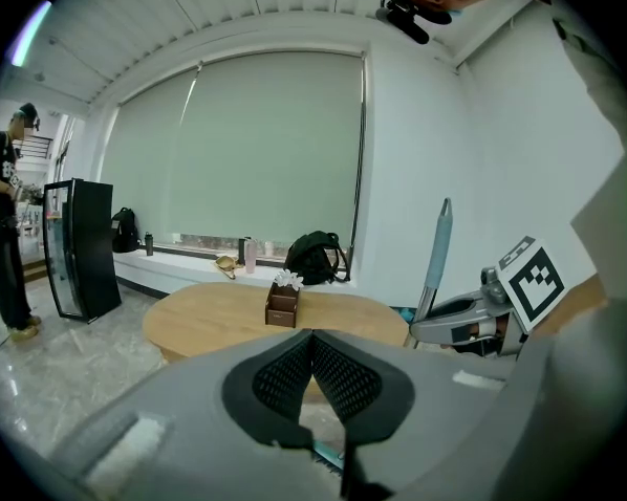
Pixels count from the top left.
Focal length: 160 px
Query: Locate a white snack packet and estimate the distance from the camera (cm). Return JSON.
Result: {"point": null, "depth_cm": null}
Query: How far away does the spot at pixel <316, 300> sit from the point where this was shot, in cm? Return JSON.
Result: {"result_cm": 69.7}
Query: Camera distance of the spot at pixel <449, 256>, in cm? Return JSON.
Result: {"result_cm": 104.0}
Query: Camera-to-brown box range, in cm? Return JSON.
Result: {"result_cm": 51.8}
